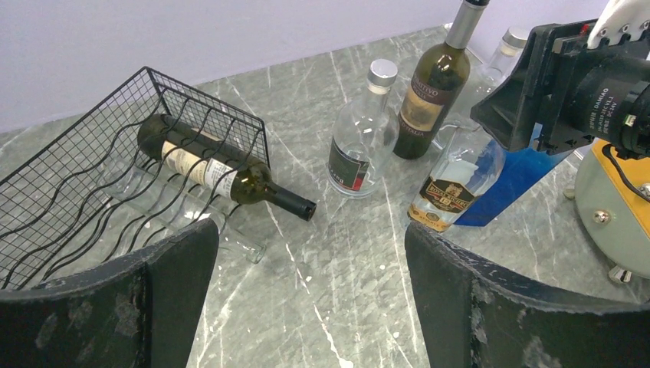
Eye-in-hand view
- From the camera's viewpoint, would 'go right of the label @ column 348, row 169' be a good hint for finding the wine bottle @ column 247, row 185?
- No
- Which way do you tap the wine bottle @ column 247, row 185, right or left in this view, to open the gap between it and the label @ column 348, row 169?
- Left
